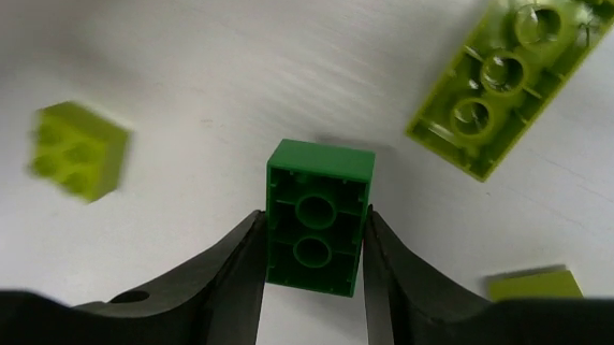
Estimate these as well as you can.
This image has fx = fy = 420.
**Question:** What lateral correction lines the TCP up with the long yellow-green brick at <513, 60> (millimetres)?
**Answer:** 60 to the right

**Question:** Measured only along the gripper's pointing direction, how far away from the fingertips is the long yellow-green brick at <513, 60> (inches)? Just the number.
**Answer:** 1.0

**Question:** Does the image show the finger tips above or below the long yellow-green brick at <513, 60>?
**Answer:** below

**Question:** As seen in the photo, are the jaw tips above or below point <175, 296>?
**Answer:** above

